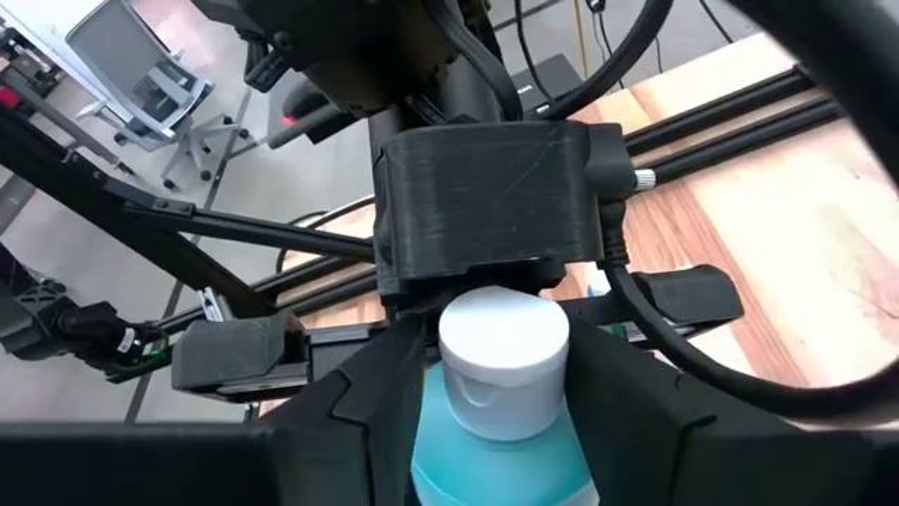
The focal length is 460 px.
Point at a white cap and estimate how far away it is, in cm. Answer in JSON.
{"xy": [499, 380], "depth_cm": 8.9}
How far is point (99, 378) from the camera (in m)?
2.183
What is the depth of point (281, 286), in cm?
62.3
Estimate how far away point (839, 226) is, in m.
0.391
